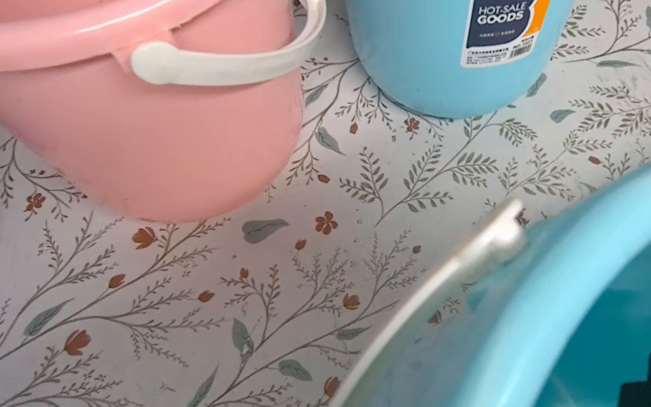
What distance is point (87,180) from the camera at? Tell me briefly.

The estimated depth of point (87,180) from the camera is 0.305 m.

Work out how far point (102,162) is from the camera's viewpoint. Tell me briefly.

The range from the camera to point (102,162) is 0.277 m.

Along the viewing direction, how far away is point (75,225)? Tell me briefly.

The z-distance from the camera to point (75,225) is 0.376 m.

Which of point (115,108) or point (199,204) is the shorter distance from the camera? Tell me briefly.

Of point (115,108) and point (199,204), nearest the camera position is point (115,108).

Checking: how far is point (110,188) from my camera right now? Tell me briefly.

The camera is separated from point (110,188) by 0.310 m.

